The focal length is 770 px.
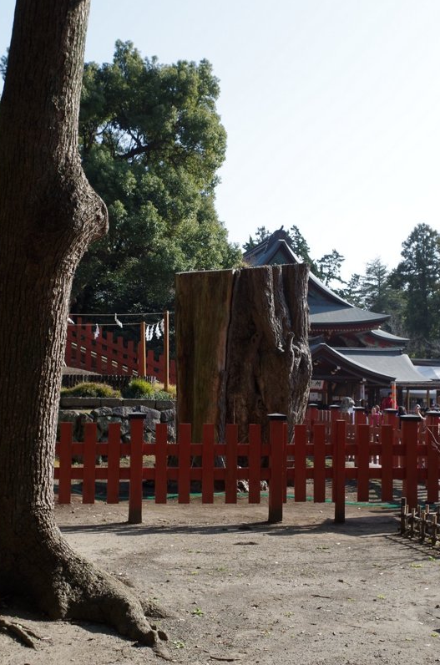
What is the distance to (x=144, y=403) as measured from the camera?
1542 centimetres

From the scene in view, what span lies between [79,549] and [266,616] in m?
2.36

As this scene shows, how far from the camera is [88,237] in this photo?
16.3 ft

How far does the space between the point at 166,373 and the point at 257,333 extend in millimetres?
7687

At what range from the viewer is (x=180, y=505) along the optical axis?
9857 mm

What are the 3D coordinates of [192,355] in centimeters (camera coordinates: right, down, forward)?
(-42, 35, 1180)

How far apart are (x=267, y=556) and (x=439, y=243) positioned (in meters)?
63.1

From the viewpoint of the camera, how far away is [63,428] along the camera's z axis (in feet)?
29.0

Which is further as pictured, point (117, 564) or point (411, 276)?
point (411, 276)

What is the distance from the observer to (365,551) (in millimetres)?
7311

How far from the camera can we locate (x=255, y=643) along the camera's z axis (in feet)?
15.1

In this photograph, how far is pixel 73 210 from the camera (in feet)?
15.6

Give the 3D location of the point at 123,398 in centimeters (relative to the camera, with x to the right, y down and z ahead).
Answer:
(-194, 134, 1558)

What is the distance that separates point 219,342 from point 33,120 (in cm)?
704

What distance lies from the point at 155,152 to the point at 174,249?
4.19 meters

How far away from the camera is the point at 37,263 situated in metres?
4.81

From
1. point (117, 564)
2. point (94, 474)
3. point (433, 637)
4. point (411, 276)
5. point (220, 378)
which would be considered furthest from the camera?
point (411, 276)

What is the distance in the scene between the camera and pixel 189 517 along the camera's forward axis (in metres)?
9.12

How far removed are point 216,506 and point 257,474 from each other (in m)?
1.13

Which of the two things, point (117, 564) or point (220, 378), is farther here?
point (220, 378)

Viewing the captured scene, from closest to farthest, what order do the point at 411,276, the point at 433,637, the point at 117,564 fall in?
1. the point at 433,637
2. the point at 117,564
3. the point at 411,276

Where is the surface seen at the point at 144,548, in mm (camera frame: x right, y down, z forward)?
(-698, 2000, 7172)
